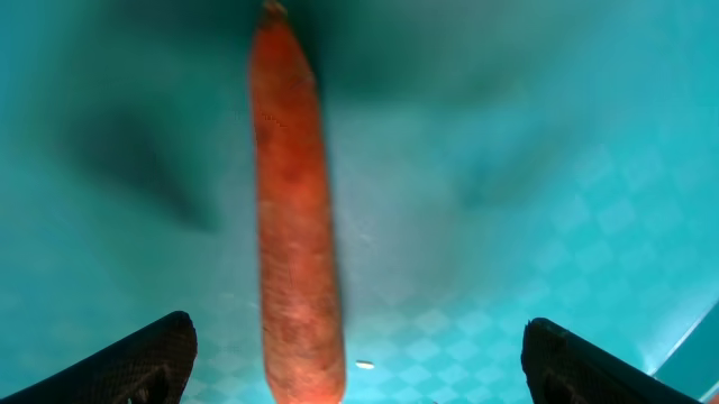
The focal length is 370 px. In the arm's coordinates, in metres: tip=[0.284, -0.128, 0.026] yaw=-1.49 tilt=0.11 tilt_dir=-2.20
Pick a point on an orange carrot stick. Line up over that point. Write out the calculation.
Orange carrot stick: pixel (303, 346)
Spot straight below the gripper: (350, 255)
Gap right in the picture ≈ -0.015 m
Gap up in the picture ≈ -0.015 m
Picture right, in the arm's axes = (cos(yaw), sin(yaw)) = (cos(-1.49), sin(-1.49)) = (0.081, -0.997)
Picture up, in the arm's axes = (-sin(yaw), cos(yaw)) = (0.997, 0.081)
Move = gap right × picture right + gap up × picture up = -0.015 × (0.081, -0.997) + (-0.015) × (0.997, 0.081) = (-0.016, 0.014) m
Target = tip + move = (0.284, -0.128) + (-0.016, 0.014) = (0.268, -0.114) m
Distance to move = √((-0.016)² + 0.014²) = 0.021 m
Lined up already (within 0.02 m)? 0.021 ≥ 0.02, so no
